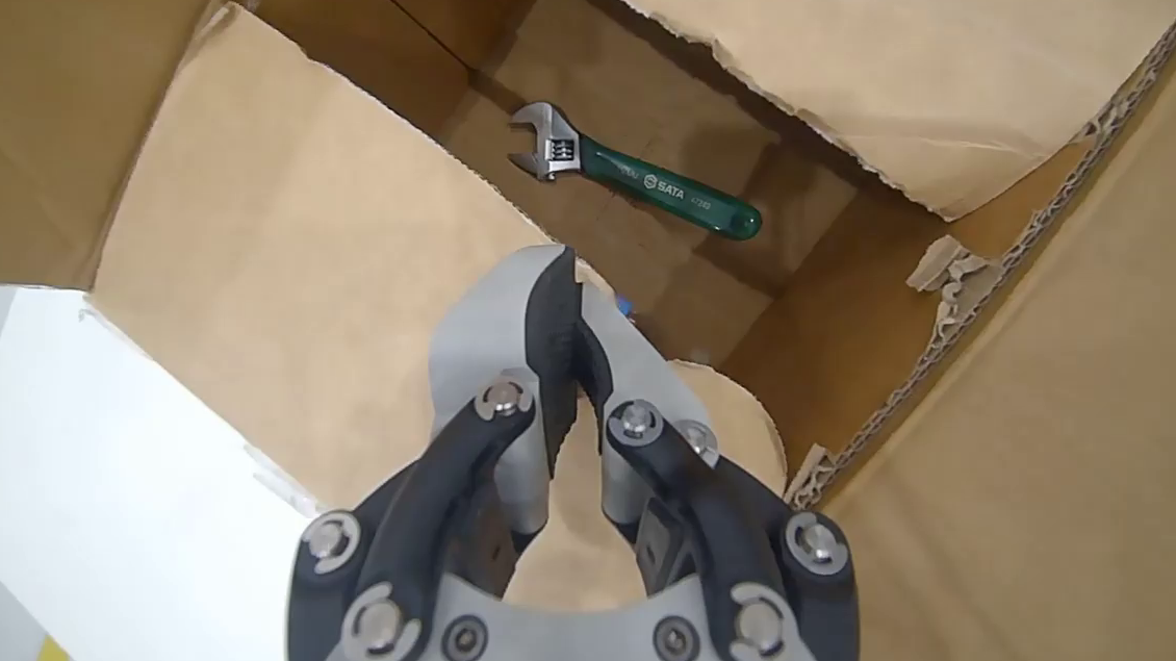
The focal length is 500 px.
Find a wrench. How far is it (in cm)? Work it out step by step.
Position in the image: (559, 149)
Edge pixels: (510, 123), (739, 240)
Apparent size = √((739 - 510)² + (240 - 123)²) = 257 px
Actual size ≈ 15.4 cm
Depth = focal length · actual size / apparent size = 500 · 15.4 / 257 = 30.0 cm
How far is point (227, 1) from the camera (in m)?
0.15
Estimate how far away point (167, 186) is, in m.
0.16
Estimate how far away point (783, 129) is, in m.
0.28
